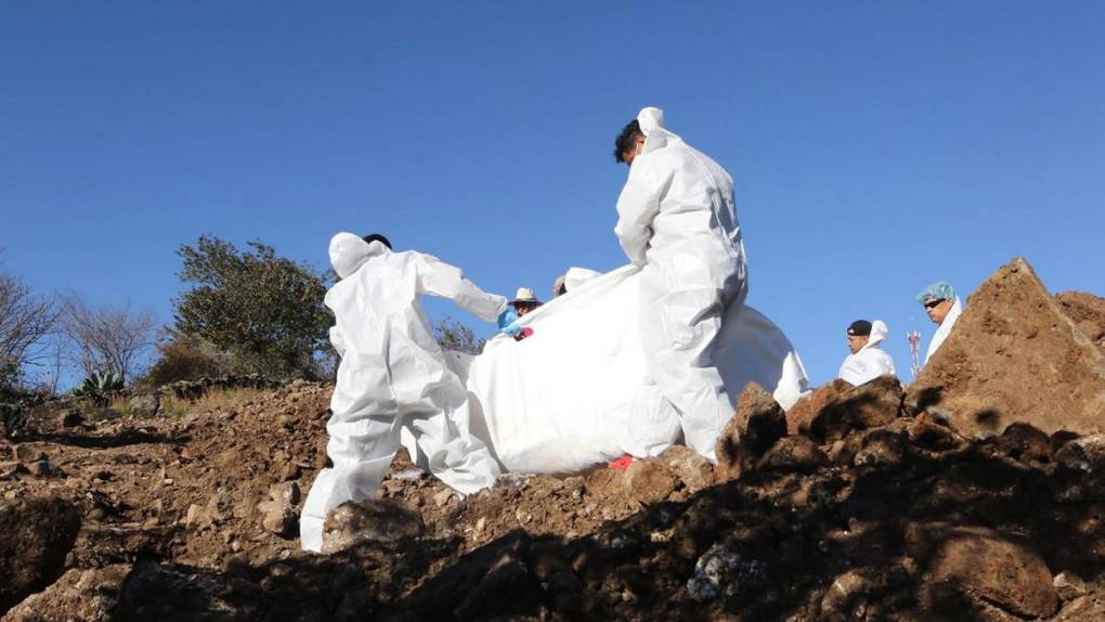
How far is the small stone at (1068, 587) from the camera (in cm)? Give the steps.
Opposite edges: (1053, 585), (1087, 585)
Physical size ≈ 10.2 cm
Apparent size = 1087 − 1053 = 34 px
Focal length ≈ 1130 px
Distance = focal length × physical size / apparent size = 1130 × 10.2 / 34 = 339.0 cm
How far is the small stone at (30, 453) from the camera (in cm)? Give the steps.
Opposite edges: (12, 455), (43, 451)
Physical size ≈ 26.3 cm
Apparent size = √((43 − 12)² + (455 − 451)²) = 31 px
Distance = focal length × physical size / apparent size = 1130 × 26.3 / 31 = 958.7 cm
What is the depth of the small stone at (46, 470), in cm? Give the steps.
Opposite edges: (32, 472), (63, 472)
Physical size ≈ 24.1 cm
Apparent size = 63 − 32 = 31 px
Distance = focal length × physical size / apparent size = 1130 × 24.1 / 31 = 878.5 cm
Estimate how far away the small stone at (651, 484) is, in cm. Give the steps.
Opposite edges: (624, 482), (680, 482)
Physical size ≈ 26.0 cm
Apparent size = 680 − 624 = 56 px
Distance = focal length × physical size / apparent size = 1130 × 26.0 / 56 = 524.6 cm
